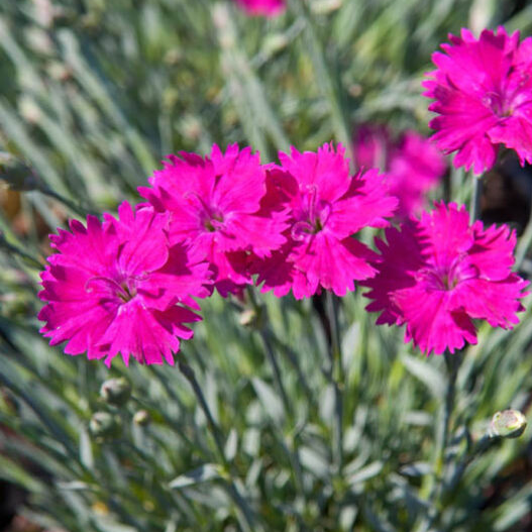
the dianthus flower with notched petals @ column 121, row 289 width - 3.5 cm
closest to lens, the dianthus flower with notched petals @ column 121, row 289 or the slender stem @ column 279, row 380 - the dianthus flower with notched petals
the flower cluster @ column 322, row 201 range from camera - 29.7 cm
